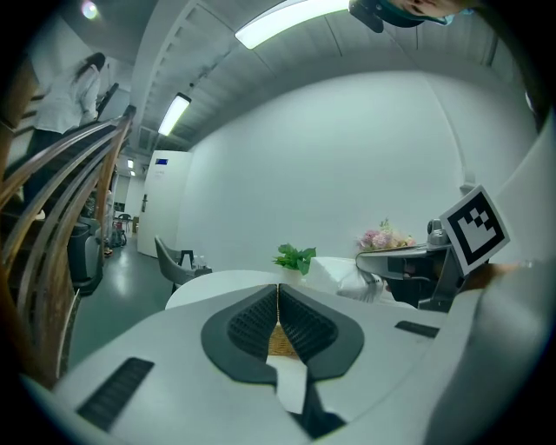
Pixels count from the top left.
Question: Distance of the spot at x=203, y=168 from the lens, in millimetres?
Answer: 1604 mm.

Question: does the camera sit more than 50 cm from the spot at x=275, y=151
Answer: Yes

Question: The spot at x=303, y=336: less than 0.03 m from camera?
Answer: No

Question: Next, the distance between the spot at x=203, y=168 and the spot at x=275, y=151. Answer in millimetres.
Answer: Looks like 1243 mm.

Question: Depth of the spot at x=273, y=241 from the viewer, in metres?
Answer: Estimated at 0.835 m.

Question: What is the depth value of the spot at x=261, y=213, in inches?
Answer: Close to 35.9 in.

